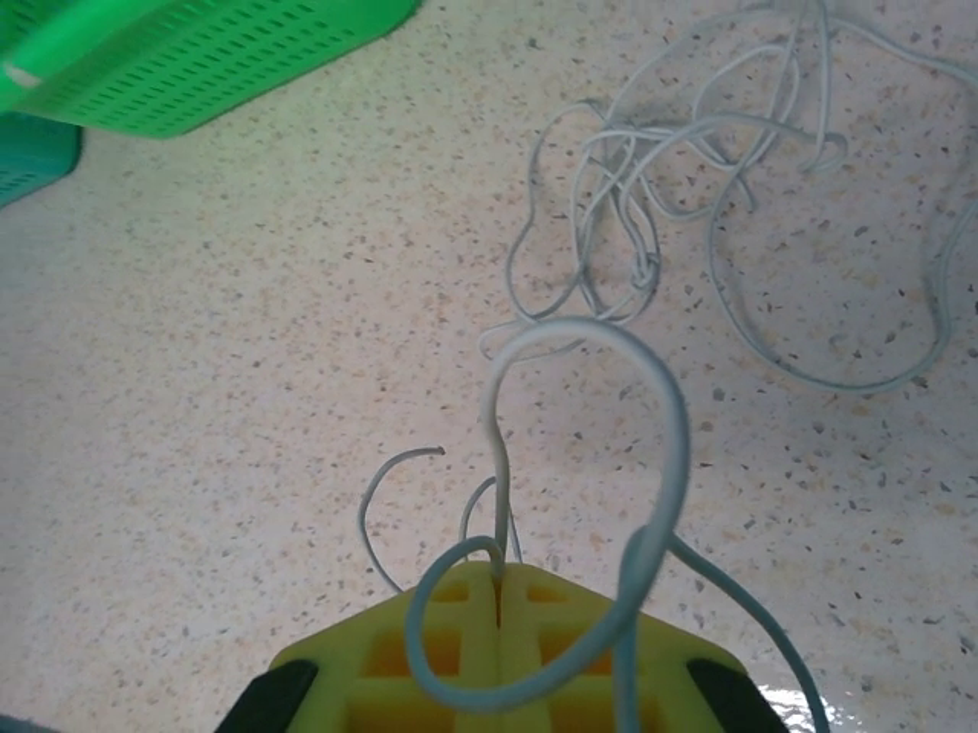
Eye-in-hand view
What up/down adjustment of the end effector, in its own frame, centers it on the green basket located at <141, 67>?

Up by 7.7 centimetres

The teal basket located at <38, 148> closer than 70 centimetres to the fingertips? Answer yes or no.

Yes

How far is the green basket located at <141, 67> displaced sideways from the gripper fingers?

Left by 13.8 centimetres

How far should I advance the hand so its fingertips are level with the green basket located at <141, 67>?

About 18.9 centimetres

